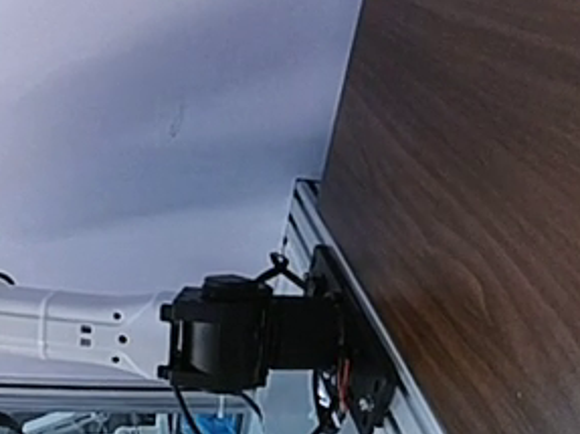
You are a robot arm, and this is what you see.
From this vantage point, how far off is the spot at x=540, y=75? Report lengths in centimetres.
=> 34.6 centimetres
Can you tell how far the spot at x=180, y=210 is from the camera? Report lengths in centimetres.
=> 72.4 centimetres
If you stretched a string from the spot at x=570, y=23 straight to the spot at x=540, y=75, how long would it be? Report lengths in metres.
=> 0.035 metres
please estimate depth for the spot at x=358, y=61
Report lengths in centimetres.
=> 60.0 centimetres
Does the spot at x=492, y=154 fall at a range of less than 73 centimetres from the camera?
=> yes
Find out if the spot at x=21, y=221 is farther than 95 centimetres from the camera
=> no
